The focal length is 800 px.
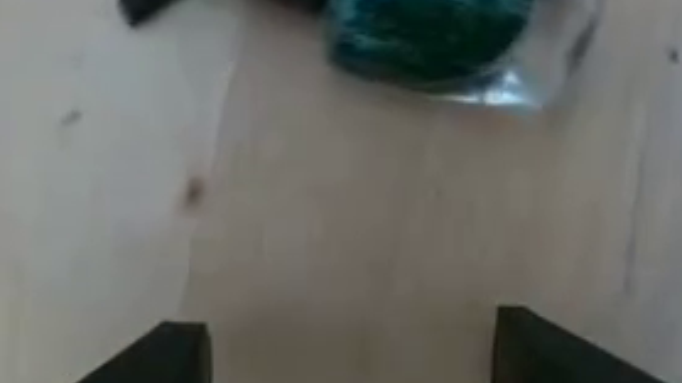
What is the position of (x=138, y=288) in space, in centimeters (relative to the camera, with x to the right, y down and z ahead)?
(-2.8, 1.4, 10.9)

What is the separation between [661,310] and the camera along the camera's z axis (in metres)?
0.11

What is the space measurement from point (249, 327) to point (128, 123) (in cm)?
3.3

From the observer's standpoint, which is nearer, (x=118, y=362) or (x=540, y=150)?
(x=118, y=362)

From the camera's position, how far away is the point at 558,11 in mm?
106

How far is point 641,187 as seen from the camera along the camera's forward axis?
4.30 inches

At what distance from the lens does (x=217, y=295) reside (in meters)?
0.11

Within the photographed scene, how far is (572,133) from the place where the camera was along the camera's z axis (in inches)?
4.30

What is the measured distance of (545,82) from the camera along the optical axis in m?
0.11

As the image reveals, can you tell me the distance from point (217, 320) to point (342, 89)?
0.04m

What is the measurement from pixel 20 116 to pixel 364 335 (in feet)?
0.19

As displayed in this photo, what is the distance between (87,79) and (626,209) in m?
0.08

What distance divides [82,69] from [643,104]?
77 millimetres

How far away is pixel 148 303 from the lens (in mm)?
109

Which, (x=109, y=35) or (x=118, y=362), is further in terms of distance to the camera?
(x=109, y=35)

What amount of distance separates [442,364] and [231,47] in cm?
5.2

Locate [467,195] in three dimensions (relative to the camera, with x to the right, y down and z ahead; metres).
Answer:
(0.017, 0.001, 0.109)

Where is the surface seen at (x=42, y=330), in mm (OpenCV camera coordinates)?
(-42, 20, 109)

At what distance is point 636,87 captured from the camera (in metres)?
0.11

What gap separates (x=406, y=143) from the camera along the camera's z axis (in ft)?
0.36

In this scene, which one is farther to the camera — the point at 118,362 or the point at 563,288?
the point at 563,288
